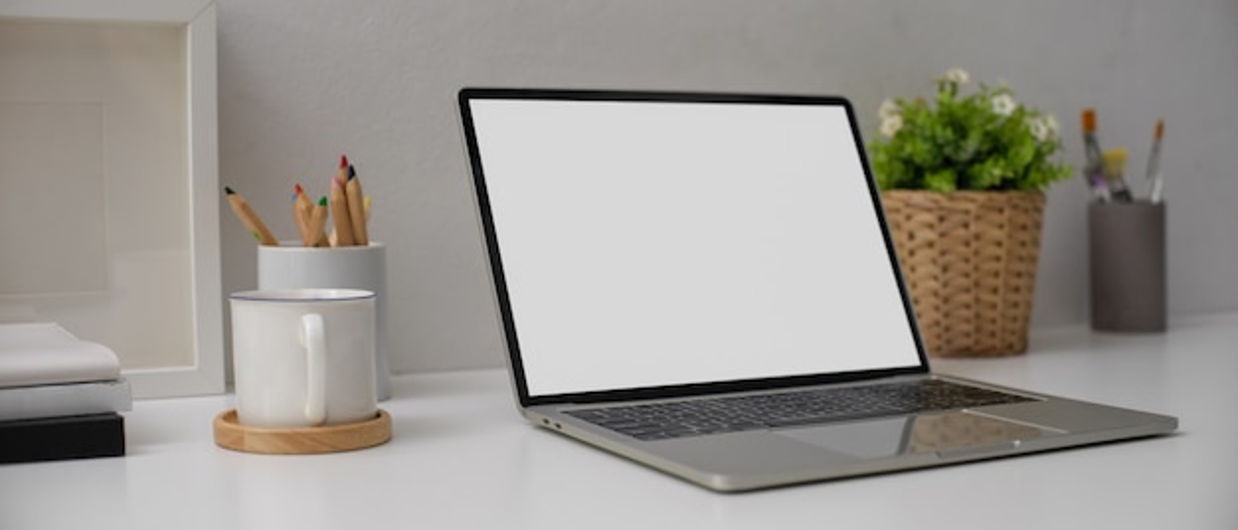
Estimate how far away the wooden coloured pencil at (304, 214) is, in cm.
103.5
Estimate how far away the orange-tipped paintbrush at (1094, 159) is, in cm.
149.6
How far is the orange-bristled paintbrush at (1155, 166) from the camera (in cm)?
151.0
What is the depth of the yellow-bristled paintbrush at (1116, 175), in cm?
150.0
